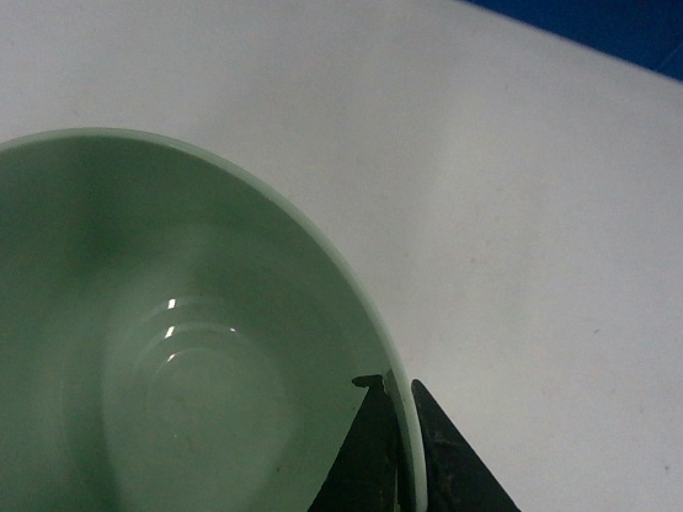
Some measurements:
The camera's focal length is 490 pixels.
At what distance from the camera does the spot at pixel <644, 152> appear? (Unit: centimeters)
Looks like 24.9cm.
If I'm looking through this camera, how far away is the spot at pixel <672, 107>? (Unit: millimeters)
Roughly 264mm from the viewpoint.
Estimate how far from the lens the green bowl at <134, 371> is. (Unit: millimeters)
It's roughly 131mm from the lens.
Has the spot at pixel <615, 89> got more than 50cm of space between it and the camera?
No.
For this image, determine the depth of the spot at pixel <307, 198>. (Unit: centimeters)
It's about 20.9cm away.
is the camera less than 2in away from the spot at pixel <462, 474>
No.
